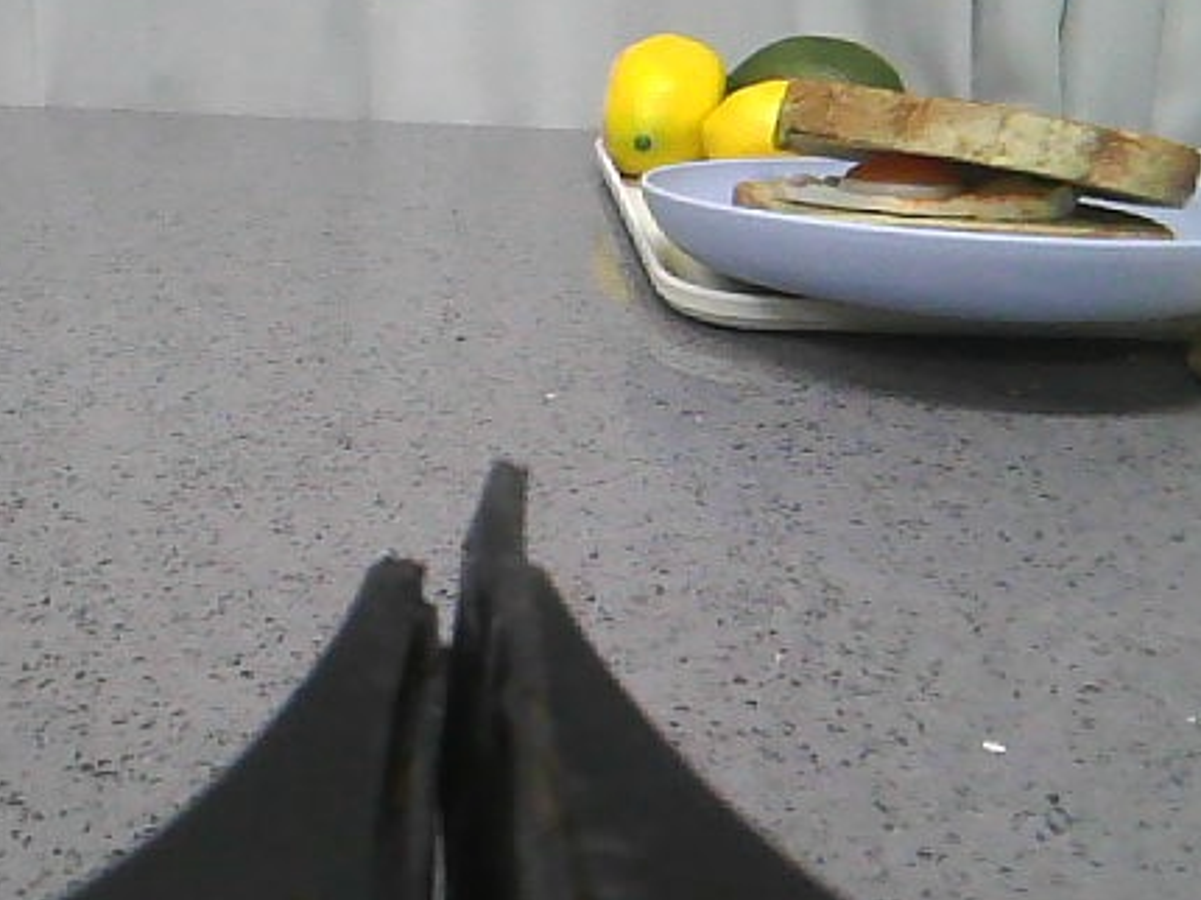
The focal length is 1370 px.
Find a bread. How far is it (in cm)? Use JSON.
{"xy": [825, 118], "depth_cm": 45.9}
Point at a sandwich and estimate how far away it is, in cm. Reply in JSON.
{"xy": [937, 160], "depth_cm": 47.4}
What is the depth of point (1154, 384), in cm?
44.5
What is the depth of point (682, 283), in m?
0.477
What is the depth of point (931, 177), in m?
0.472
